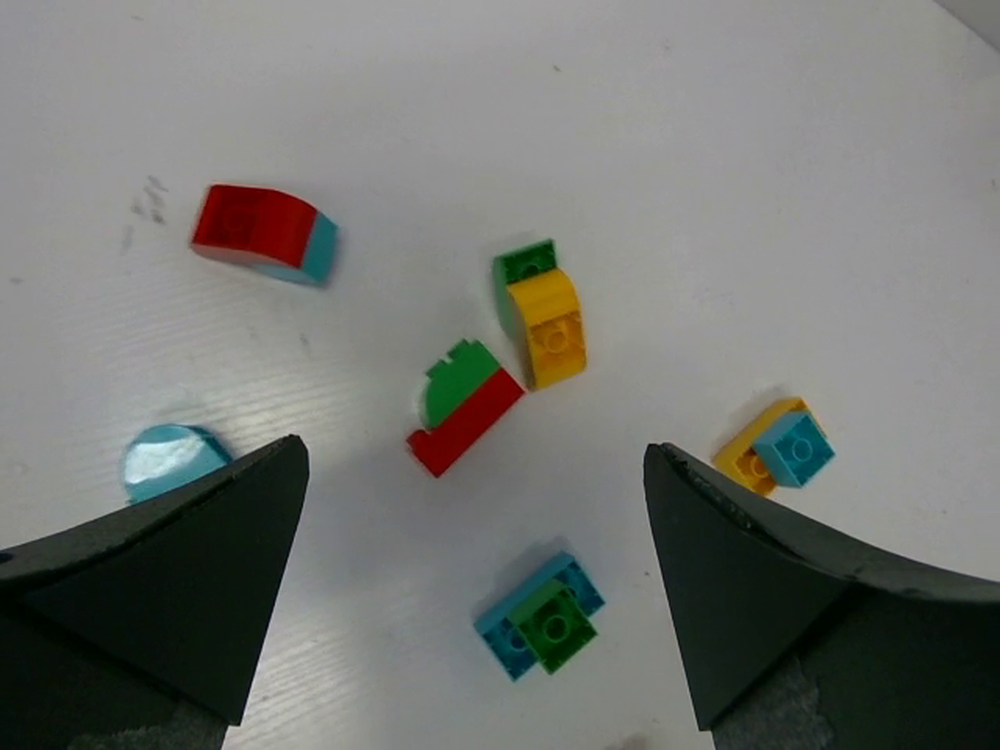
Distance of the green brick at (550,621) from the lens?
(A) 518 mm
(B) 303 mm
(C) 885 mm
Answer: B
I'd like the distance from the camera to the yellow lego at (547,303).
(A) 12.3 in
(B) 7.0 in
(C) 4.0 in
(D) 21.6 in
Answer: A
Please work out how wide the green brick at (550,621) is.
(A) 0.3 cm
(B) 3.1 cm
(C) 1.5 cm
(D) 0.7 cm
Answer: B
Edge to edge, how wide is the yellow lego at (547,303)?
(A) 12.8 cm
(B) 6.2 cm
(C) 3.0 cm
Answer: C
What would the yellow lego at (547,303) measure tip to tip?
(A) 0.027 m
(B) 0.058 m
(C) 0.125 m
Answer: B
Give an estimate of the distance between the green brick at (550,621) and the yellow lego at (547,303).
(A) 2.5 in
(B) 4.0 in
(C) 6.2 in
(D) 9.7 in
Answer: C
